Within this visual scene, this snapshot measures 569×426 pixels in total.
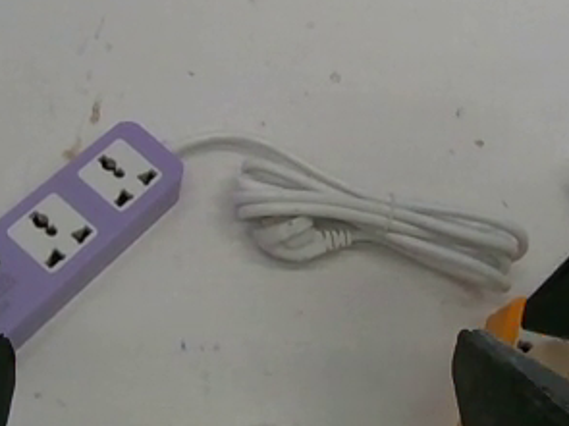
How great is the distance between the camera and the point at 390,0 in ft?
1.836

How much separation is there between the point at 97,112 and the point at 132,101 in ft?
0.076

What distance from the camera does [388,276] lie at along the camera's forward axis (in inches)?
17.75

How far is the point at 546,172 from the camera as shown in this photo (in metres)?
0.518

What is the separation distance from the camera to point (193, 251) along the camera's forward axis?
42.9 cm

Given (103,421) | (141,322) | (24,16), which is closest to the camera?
(103,421)

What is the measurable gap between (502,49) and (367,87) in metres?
0.122

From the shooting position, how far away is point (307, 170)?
1.527 feet

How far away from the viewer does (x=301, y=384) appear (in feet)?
1.336

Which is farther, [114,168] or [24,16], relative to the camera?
[24,16]

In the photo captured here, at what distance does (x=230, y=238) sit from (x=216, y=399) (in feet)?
0.312

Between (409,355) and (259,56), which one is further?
(259,56)

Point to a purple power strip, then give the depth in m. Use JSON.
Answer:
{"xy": [43, 238], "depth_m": 0.380}

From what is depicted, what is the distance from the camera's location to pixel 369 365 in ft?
1.383

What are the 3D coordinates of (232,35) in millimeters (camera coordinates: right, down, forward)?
(-35, -120, 510)

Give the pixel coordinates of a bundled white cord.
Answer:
(371, 214)

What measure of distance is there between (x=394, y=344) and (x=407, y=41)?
23.0 centimetres

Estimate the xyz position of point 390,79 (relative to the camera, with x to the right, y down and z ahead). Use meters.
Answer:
(0.073, -0.092, 0.523)

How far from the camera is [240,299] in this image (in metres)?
0.422
